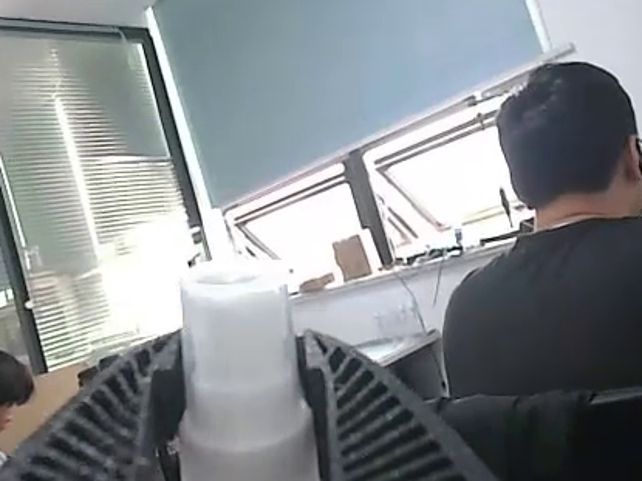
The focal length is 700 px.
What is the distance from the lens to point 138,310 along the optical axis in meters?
3.40

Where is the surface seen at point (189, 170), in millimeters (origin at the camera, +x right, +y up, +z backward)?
(-682, 361, -3595)

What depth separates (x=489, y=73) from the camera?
8.401 feet

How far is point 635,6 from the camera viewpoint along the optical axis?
225.0 centimetres

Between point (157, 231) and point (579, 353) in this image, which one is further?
point (157, 231)

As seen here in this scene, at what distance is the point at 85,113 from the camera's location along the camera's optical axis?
11.226 ft

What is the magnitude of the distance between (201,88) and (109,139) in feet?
1.76

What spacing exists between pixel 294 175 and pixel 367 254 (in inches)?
19.18

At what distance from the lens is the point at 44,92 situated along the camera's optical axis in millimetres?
3302

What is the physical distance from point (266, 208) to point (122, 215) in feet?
2.36

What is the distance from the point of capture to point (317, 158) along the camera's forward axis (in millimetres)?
3074

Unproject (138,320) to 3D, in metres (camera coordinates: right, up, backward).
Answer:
(-0.893, -0.394, -3.392)

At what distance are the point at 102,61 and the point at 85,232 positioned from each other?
2.981 ft

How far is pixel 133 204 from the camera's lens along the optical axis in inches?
137.45

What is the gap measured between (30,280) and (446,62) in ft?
6.63

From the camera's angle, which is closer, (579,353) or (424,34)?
(579,353)

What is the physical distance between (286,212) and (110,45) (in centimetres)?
126.9

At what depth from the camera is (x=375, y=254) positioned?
3.08 m

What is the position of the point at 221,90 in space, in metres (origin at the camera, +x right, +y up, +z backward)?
(-0.480, 0.728, -3.366)

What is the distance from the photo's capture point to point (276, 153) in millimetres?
3217

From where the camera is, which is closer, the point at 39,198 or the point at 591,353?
the point at 591,353
